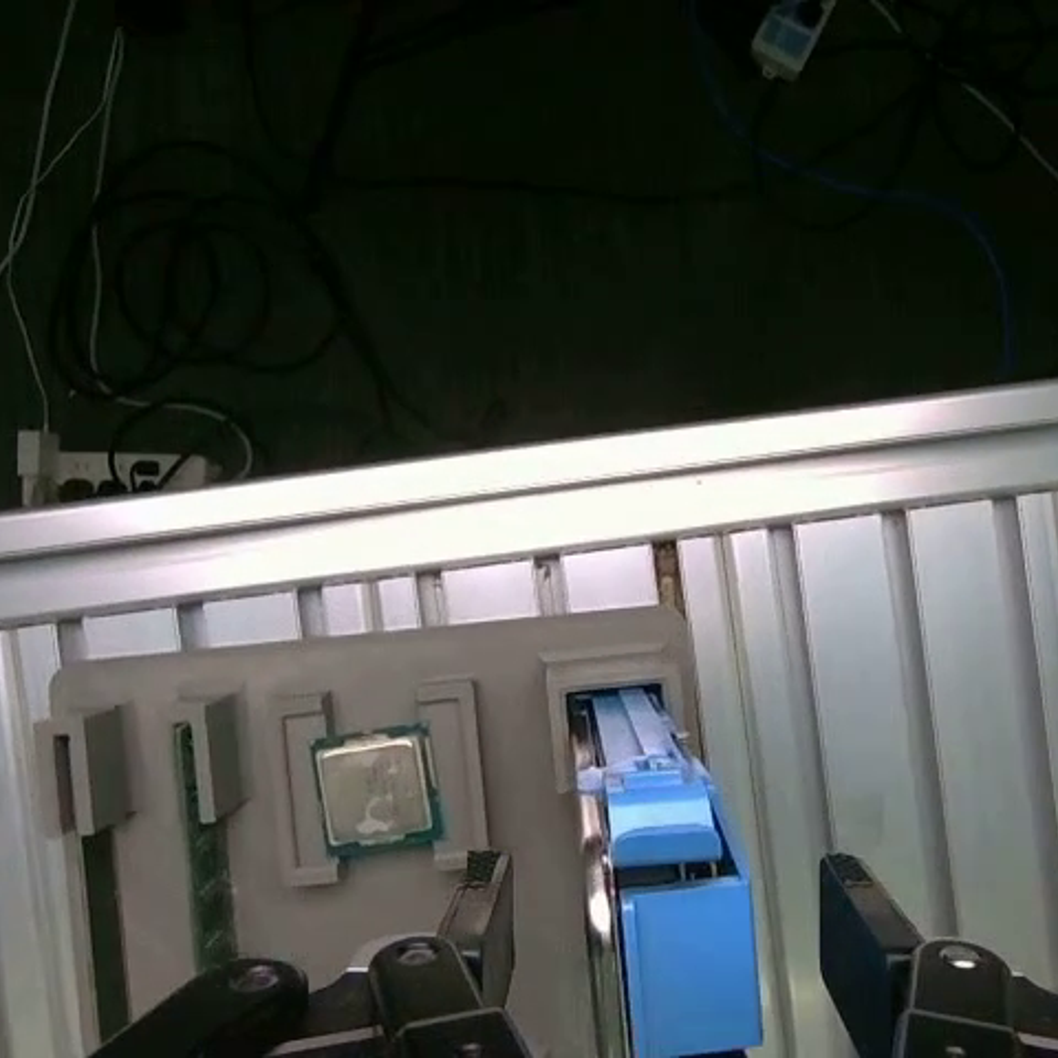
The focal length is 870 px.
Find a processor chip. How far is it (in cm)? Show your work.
Position in the image: (373, 790)
Edge pixels: (367, 734), (386, 847)
Size in pixels = √((386 - 367)² + (847 - 734)²) = 115 px
True size ≈ 3.6 cm
Distance = focal length × true size / size in pixels = 870 × 3.6 / 115 = 27.2 cm
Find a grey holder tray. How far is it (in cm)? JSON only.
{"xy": [148, 682], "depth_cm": 27.9}
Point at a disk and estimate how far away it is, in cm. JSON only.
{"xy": [679, 948], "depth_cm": 13.6}
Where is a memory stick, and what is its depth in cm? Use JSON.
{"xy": [201, 849], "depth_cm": 26.0}
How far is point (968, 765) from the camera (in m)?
0.30
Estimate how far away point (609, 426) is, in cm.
112.0
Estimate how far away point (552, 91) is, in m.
1.12
